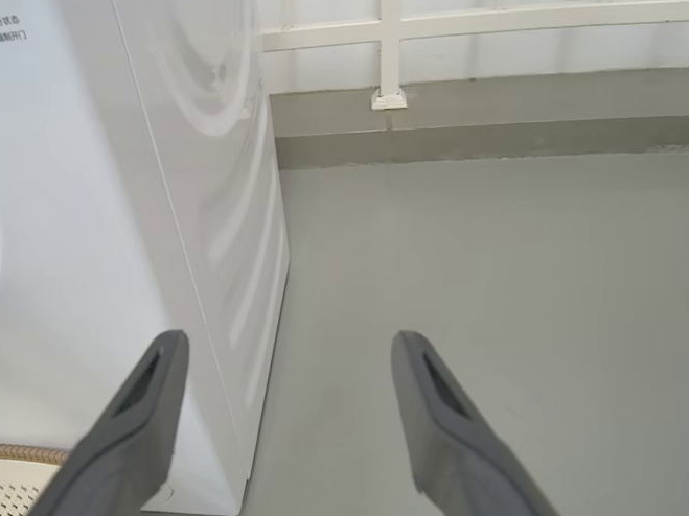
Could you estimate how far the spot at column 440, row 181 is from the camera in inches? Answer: 36.1
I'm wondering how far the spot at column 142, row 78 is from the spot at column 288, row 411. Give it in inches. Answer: 16.0
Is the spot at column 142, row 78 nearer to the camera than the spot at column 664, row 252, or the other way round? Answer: spot at column 142, row 78
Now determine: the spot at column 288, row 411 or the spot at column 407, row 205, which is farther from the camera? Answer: spot at column 407, row 205
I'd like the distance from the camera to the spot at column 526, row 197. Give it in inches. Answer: 34.0
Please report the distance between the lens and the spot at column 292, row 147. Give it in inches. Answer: 37.6
